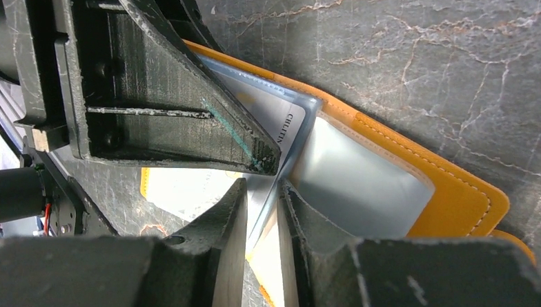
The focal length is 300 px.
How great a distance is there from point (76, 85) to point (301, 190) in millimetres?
99

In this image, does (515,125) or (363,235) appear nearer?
(515,125)

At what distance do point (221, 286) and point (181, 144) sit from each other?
0.254 feet

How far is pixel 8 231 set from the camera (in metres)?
0.55

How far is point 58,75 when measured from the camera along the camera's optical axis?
0.382 feet

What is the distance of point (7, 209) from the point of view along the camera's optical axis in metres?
0.33

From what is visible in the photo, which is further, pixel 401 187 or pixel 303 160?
pixel 303 160

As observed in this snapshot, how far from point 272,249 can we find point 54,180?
0.34 meters

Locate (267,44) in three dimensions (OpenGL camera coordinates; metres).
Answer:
(-0.002, 0.056, -0.154)

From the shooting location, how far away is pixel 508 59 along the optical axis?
0.316 feet

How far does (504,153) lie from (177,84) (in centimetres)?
12.0

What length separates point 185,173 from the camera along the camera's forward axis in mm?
160

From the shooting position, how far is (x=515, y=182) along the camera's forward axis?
9.8 centimetres

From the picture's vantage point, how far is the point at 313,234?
0.08 meters

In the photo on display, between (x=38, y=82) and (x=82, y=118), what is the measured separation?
20mm

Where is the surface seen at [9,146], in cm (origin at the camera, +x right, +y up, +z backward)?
(-40.7, 1.1, -45.2)

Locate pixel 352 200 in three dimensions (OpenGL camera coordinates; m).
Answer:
(0.033, -0.018, -0.119)

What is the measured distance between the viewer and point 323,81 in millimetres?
137

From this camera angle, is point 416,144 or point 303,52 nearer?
point 416,144

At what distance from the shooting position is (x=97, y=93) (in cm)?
11.7

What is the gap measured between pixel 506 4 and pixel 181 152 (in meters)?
0.13
